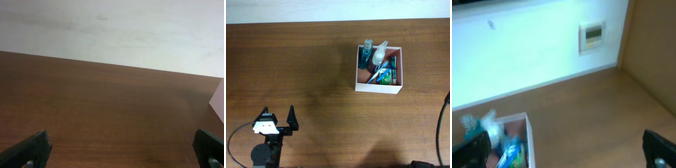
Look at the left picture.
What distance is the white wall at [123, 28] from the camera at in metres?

0.558 metres

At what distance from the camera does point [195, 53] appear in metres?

0.595 metres

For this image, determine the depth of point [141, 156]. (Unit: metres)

0.270 metres

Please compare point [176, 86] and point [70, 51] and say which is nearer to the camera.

Point [176, 86]

